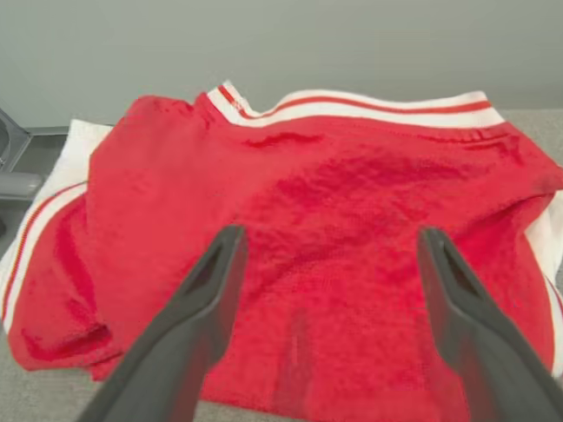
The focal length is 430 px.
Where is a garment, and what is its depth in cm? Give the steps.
Location: (343, 168)
Opposite edges: (287, 415), (299, 93)
Size in pixels = sqrt((299 - 287)^2 + (415 - 93)^2) = 322 px
Real size: about 13.3 cm
Distance from the camera = focal length * real size / size in pixels = 430 * 13.3 / 322 = 17.8 cm
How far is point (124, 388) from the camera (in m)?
0.063
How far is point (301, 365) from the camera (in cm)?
15.5
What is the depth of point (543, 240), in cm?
18.4
